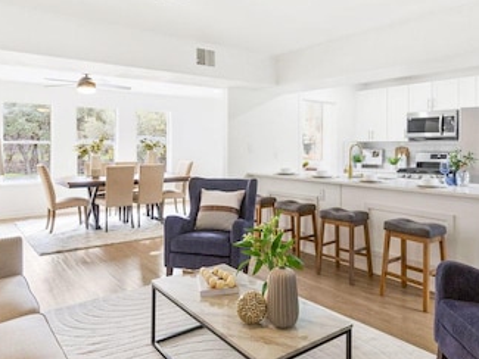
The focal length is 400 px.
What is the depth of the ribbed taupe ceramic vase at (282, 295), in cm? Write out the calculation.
Edges: (280, 268), (284, 329)
Physical span ~ 28.4 cm
Span in the image = sqrt((284 - 280)**2 + (329 - 268)**2) = 61 px
Depth = focal length * physical span / span in the image = 400 * 28.4 / 61 = 186.2 cm
